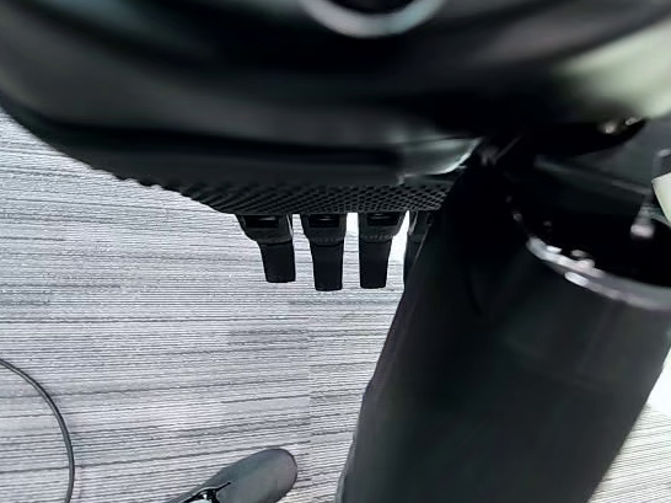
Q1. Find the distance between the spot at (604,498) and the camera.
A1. 66.5 cm

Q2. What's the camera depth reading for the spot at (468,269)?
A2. 6.4 cm

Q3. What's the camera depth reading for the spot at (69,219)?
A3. 59.1 cm

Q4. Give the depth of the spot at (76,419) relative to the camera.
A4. 53.0 cm

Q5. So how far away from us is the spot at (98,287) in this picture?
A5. 57.4 cm

